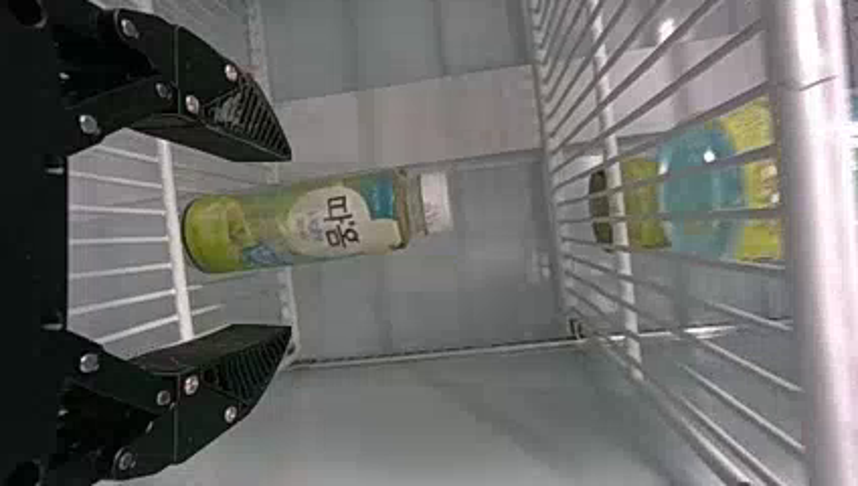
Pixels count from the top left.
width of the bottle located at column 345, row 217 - 0.054 metres
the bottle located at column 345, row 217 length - 0.176 metres
